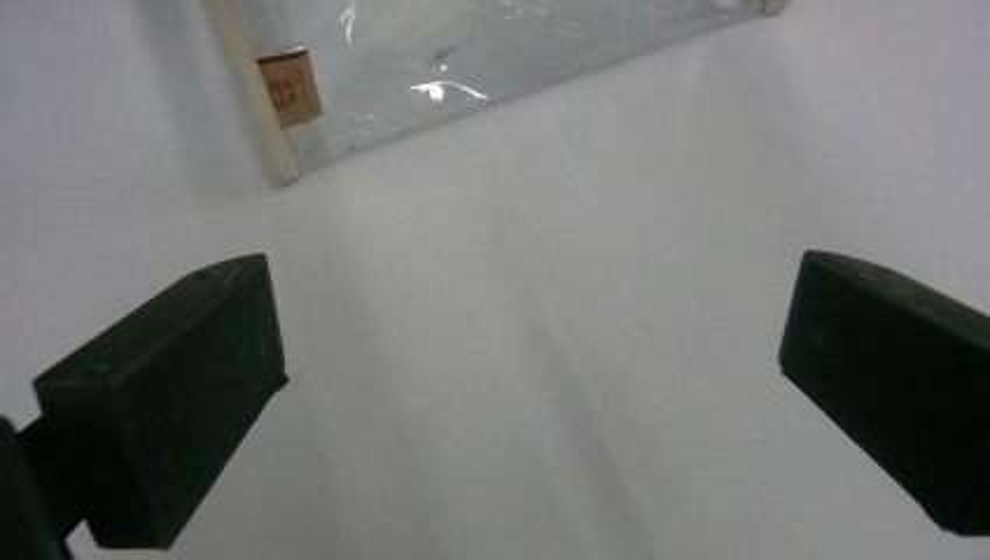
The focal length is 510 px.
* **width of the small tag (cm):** 1.6
